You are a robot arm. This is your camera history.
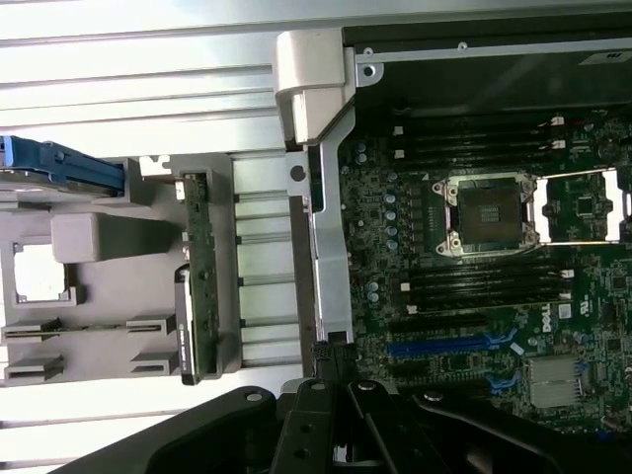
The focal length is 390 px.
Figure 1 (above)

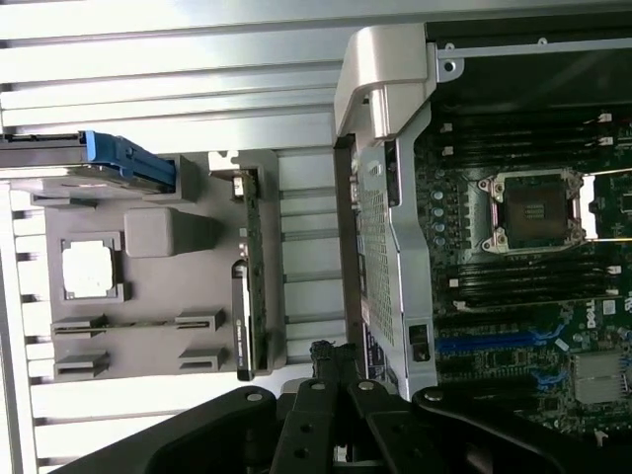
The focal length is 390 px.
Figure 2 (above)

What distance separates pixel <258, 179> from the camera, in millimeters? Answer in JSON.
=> {"estimate_mm": 326}
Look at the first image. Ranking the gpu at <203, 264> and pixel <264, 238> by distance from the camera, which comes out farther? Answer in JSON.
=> {"estimate": "pixel <264, 238>"}
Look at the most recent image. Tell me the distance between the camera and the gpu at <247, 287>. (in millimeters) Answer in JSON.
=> {"estimate_mm": 290}
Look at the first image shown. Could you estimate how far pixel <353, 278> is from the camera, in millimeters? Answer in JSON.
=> {"estimate_mm": 348}
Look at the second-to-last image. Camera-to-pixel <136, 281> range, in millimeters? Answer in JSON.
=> {"estimate_mm": 363}
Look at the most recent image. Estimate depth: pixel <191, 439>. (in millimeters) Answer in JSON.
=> {"estimate_mm": 84}
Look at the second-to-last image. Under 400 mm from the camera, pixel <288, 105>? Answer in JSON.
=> {"estimate": true}
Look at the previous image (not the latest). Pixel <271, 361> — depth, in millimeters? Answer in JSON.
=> {"estimate_mm": 373}
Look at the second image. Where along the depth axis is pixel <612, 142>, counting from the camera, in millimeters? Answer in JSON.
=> {"estimate_mm": 354}
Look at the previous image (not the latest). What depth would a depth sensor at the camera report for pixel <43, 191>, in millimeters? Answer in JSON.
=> {"estimate_mm": 265}
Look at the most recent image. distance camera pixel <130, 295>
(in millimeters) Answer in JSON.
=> {"estimate_mm": 363}
